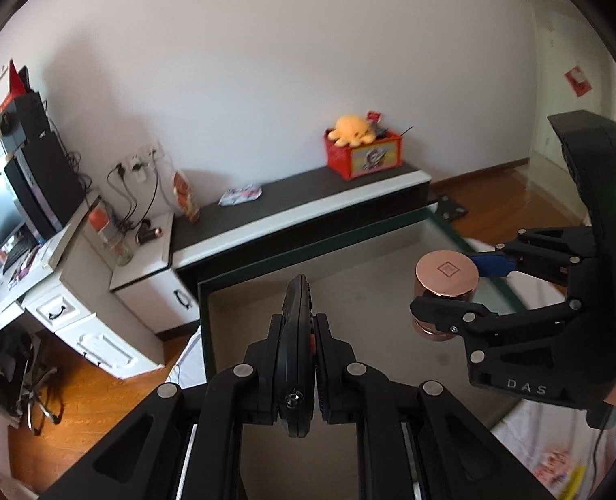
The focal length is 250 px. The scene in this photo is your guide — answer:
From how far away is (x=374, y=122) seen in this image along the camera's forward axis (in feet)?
3.72

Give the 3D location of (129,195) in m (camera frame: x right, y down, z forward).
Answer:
(-0.809, -0.256, 0.909)

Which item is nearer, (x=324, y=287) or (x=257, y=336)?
(x=257, y=336)

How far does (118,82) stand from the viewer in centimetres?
61.0

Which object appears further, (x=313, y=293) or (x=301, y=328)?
(x=313, y=293)

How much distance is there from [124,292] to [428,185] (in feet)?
4.65

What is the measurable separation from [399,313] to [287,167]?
41.93 inches

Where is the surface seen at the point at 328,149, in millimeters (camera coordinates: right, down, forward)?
(102, -495, 1155)

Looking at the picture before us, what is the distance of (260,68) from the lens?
836 millimetres

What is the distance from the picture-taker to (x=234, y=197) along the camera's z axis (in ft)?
3.55

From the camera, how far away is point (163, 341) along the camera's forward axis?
3.410ft

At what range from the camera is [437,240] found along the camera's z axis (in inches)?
11.02

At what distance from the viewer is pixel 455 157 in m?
1.56

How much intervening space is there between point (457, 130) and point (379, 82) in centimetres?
78.8

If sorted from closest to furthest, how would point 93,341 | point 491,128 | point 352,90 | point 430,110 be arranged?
point 93,341 → point 352,90 → point 430,110 → point 491,128

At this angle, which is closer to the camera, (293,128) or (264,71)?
(264,71)

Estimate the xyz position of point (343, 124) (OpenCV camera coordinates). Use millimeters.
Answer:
(157, -546, 983)

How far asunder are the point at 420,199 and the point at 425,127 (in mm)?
595

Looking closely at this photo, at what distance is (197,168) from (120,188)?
0.38m

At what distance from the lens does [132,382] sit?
869 millimetres

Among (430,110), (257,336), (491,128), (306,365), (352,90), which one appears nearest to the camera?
(306,365)

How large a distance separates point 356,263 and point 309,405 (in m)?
0.23

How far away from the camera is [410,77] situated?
42.13 inches
